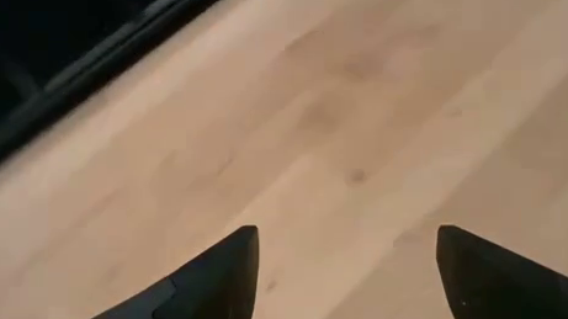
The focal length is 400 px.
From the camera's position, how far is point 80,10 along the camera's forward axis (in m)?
0.442

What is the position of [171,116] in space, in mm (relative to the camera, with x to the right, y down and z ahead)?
(-93, -36, 342)

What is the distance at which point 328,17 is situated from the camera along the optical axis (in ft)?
1.204

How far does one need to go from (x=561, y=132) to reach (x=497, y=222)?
0.083 m

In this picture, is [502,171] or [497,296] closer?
[497,296]

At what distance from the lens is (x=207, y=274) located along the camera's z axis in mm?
74

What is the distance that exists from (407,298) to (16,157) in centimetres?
33.9

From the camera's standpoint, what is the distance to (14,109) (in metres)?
0.379

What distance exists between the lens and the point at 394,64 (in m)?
0.321

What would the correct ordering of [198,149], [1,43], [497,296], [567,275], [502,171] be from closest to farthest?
[497,296], [567,275], [502,171], [198,149], [1,43]

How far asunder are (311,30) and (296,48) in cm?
2.5

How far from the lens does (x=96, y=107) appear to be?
1.207 feet

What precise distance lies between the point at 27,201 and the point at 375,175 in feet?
0.894

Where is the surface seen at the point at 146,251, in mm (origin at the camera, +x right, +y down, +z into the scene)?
(-95, 64, 278)

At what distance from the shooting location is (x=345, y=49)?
0.341 meters

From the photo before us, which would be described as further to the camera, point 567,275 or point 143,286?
point 143,286

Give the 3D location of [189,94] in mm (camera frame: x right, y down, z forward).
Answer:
(-81, -56, 352)

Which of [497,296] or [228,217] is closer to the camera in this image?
[497,296]

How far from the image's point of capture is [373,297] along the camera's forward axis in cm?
22.8

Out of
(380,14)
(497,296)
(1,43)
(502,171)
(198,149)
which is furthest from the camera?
(1,43)

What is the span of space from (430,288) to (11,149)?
14.08 inches

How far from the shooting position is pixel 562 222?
0.742 feet

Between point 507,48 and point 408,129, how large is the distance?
0.109m
